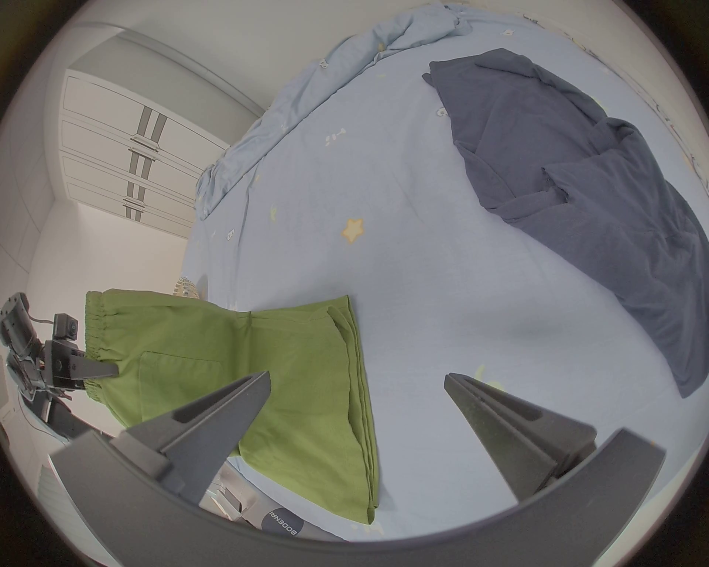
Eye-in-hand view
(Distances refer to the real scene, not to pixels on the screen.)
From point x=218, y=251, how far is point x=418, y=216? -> Approx. 610 millimeters.
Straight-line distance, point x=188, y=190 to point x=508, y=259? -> Approx. 1994 millimeters.
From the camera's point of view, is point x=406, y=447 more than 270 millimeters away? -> No.
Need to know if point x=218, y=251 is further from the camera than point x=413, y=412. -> Yes.
